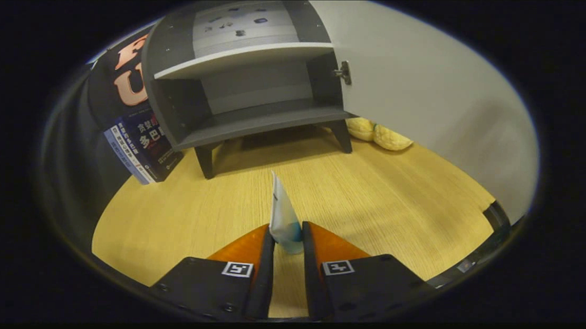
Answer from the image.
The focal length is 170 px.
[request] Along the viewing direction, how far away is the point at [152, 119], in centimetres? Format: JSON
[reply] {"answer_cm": 38.5}
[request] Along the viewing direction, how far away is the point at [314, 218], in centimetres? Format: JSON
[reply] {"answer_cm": 27.2}
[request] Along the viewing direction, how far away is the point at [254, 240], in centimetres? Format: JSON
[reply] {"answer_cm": 11.6}
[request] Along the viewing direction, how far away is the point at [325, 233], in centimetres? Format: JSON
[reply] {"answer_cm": 12.4}
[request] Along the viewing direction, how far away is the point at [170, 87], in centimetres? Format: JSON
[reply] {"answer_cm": 31.3}
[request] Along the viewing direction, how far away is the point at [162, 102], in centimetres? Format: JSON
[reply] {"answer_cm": 28.7}
